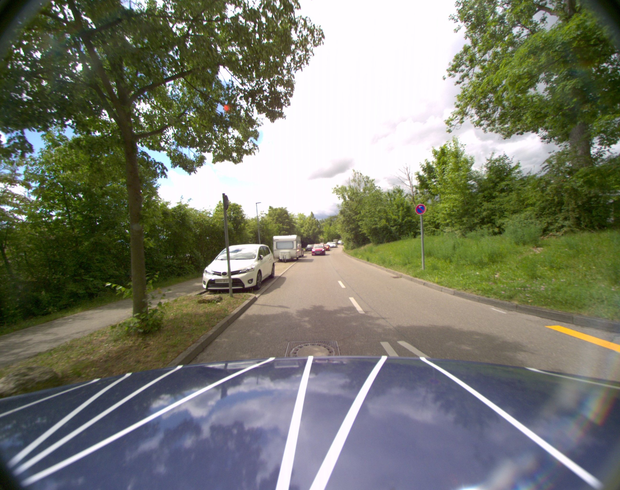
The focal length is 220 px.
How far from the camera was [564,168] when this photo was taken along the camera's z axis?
27.9 feet

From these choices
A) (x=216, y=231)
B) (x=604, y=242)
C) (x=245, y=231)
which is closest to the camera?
(x=604, y=242)

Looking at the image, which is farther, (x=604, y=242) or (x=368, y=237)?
(x=368, y=237)

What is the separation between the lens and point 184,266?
1200 cm

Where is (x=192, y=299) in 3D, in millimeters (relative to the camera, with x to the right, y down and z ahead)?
(-3735, 1643, 6825)

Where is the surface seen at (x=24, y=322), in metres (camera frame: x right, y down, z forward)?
(-7.15, 1.88, 5.44)

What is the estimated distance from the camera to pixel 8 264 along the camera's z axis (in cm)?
508

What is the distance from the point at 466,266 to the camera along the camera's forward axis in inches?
328

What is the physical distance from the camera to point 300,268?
51.2 feet

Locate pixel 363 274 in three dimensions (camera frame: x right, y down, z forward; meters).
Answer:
(2.90, 1.48, 12.15)

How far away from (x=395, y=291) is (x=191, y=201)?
10.9m

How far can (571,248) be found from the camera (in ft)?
22.9

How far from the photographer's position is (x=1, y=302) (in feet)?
16.2

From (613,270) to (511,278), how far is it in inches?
72.5

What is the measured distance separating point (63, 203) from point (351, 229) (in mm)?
28108

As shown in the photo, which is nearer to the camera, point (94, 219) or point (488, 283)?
point (488, 283)

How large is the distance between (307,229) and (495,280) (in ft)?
156

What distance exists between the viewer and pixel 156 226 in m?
8.73

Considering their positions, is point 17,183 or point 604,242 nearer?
point 17,183

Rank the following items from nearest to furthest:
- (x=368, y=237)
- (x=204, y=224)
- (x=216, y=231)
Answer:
1. (x=204, y=224)
2. (x=216, y=231)
3. (x=368, y=237)

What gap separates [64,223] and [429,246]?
50.4 feet

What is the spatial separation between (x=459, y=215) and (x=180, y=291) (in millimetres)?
16546

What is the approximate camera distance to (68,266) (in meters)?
6.24
